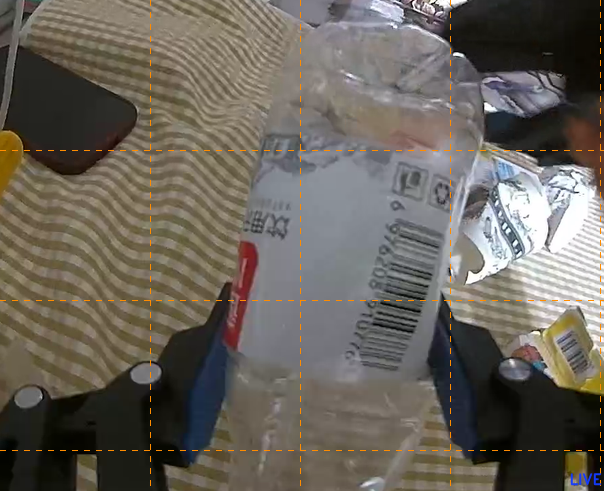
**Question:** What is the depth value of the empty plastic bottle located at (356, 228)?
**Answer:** Approximately 8.6 cm

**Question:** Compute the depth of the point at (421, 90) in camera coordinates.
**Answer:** Approximately 8.9 cm

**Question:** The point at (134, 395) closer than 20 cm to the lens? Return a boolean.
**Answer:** True

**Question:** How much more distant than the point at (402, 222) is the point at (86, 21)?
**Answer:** Approximately 19.9 cm

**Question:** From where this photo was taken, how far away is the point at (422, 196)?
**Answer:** Approximately 8.7 cm

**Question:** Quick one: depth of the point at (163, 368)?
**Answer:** Approximately 8.3 cm

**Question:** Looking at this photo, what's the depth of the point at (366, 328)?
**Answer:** Approximately 8.7 cm

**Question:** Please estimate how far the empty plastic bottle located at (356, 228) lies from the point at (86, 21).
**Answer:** Approximately 33.5 cm

